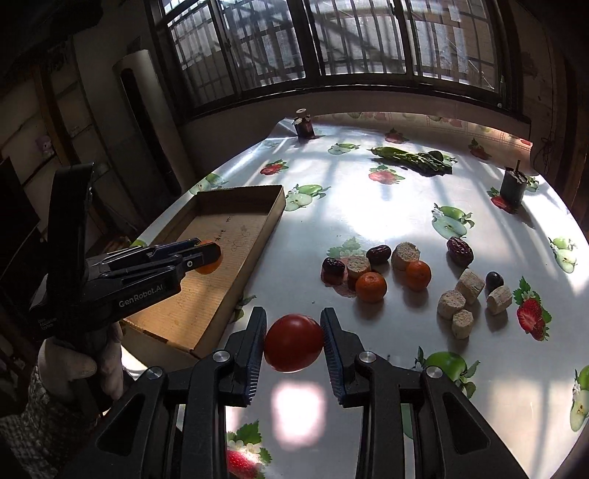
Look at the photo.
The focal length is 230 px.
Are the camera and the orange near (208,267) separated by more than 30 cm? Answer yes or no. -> no
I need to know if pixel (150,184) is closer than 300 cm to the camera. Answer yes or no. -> yes
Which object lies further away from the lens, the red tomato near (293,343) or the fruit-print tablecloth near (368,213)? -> The fruit-print tablecloth is the farther one.
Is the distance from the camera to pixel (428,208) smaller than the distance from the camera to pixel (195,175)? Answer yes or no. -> yes
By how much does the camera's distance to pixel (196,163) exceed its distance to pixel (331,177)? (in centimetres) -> Just about 153.4 cm.
